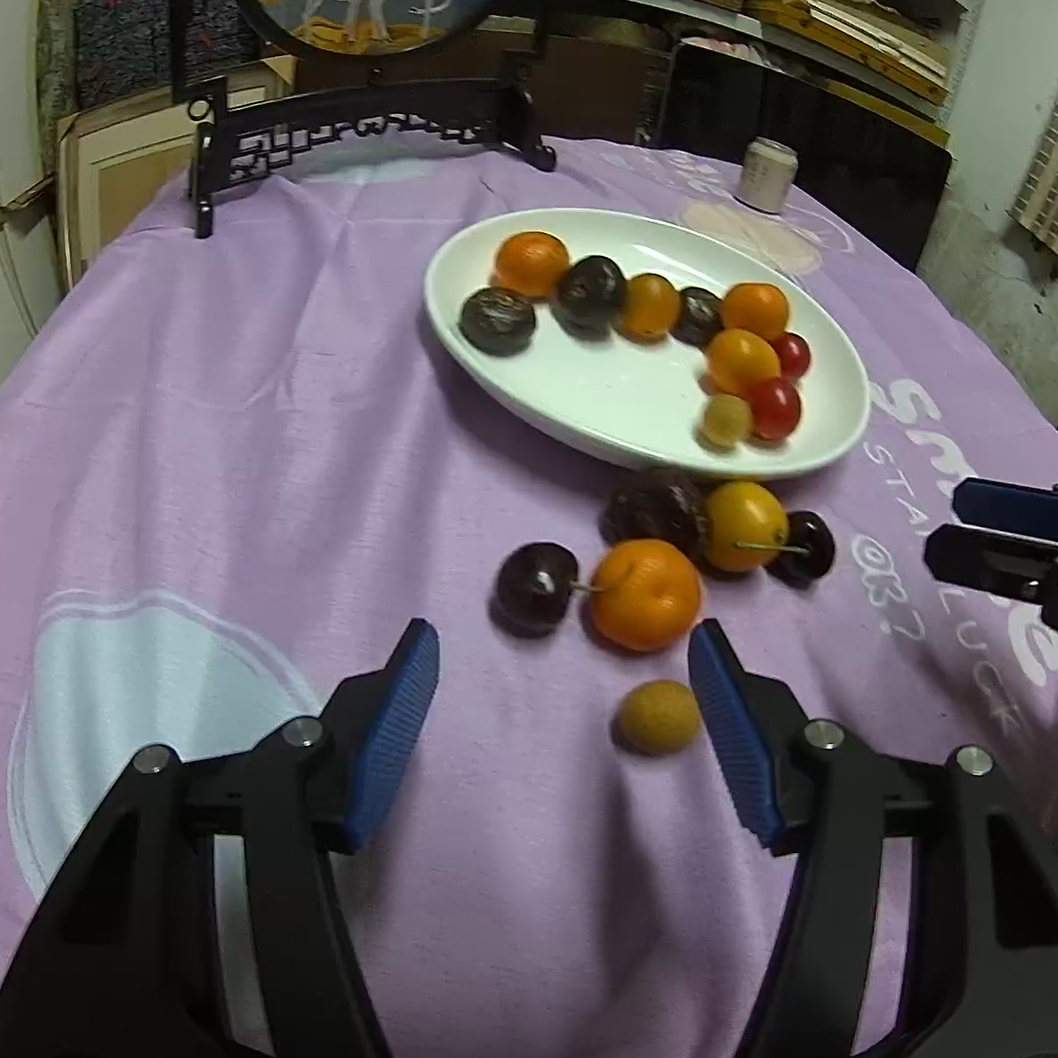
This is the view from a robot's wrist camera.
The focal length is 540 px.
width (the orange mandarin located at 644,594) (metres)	0.04
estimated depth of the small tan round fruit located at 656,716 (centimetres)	15
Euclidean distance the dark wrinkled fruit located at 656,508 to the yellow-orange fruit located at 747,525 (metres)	0.04
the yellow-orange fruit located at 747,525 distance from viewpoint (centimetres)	19
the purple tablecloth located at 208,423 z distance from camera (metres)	0.21
